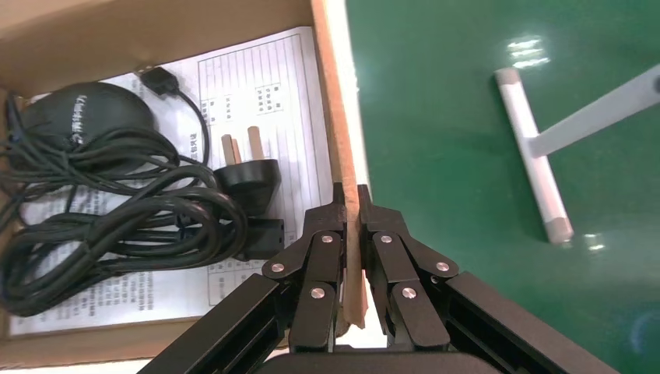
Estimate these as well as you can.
Question: Less than 80 in between the lens and pixel (539, 198)? True or false?
Answer: True

Question: Distance of pixel (589, 287) from the lens?
Answer: 34 in or so.

Question: what is distance of pixel (534, 244) to the camera
Answer: 35 in from the camera.

